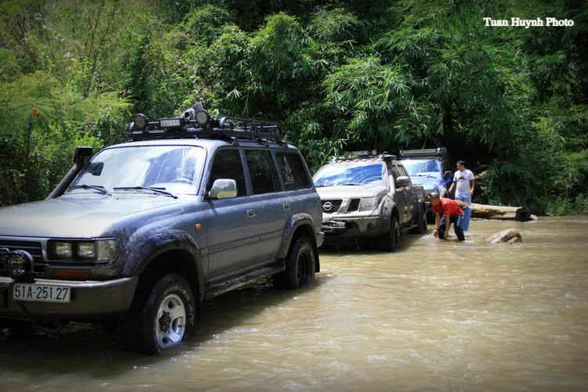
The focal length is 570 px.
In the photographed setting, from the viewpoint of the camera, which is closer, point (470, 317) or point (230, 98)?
point (470, 317)

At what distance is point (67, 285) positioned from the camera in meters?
4.21

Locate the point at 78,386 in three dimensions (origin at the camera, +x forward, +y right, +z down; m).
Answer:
(4.10, -1.55, 1.36)

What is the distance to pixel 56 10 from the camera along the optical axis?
18.2 m

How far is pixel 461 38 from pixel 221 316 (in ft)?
49.5

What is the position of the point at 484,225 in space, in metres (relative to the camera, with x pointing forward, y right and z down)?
(15.66, 5.24, 0.82)

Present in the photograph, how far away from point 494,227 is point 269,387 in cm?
1243

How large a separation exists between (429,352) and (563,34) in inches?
730

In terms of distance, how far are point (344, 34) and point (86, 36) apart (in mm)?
8130

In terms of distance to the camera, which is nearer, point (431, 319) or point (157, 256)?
point (157, 256)

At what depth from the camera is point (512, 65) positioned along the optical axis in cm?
2003

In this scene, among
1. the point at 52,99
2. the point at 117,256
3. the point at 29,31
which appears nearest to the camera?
the point at 117,256

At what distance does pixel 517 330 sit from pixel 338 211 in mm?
5315

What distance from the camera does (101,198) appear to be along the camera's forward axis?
538 cm

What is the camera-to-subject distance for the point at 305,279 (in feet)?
25.6

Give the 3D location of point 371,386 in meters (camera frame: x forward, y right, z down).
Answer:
(4.06, 0.55, 1.36)

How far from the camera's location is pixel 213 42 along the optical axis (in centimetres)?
1870

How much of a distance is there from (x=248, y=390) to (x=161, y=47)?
48.9 ft

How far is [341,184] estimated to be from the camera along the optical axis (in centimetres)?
1149

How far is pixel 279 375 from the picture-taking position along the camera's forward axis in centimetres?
433

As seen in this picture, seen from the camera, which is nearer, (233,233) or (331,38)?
(233,233)

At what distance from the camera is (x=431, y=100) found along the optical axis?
18.5m

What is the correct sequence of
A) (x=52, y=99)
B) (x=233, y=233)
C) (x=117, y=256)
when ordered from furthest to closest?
(x=52, y=99)
(x=233, y=233)
(x=117, y=256)
